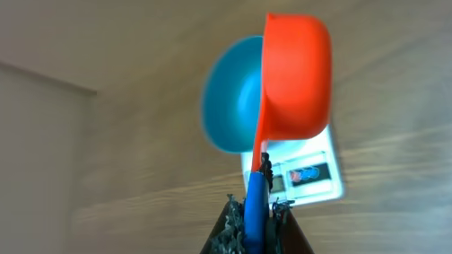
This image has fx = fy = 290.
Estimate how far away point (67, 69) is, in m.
0.83
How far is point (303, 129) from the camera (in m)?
0.11
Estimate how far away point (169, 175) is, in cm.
63.1
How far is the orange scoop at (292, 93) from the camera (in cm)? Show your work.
True size ≈ 2.7 cm
Edge pixels: (261, 91), (330, 97)
Size in the image = √((330 - 261)² + (97 - 91)²) = 69 px
Depth = focal length · true size / size in the image = 290 · 2.7 / 69 = 11.3 cm
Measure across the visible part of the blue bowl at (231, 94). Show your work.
True size ≈ 15.8 cm
Edge pixels: (229, 152), (233, 45)
Size in the image = √((233 - 229)² + (152 - 45)²) = 107 px
